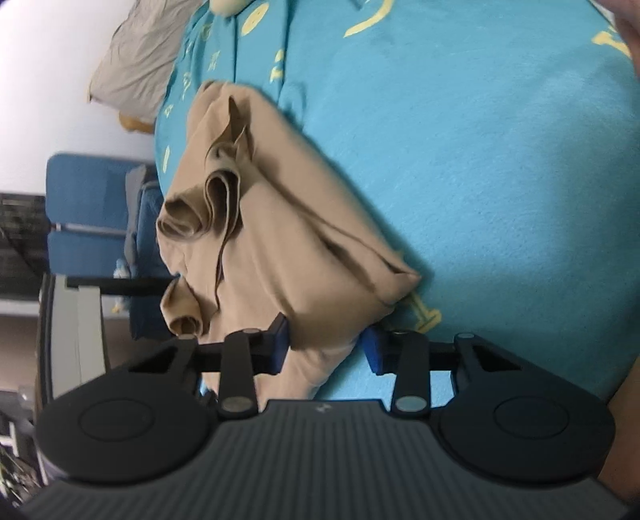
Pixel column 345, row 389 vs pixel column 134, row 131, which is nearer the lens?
Pixel column 345, row 389.
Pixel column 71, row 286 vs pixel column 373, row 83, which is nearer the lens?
Pixel column 373, row 83.
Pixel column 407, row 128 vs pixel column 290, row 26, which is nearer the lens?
Pixel column 407, row 128.
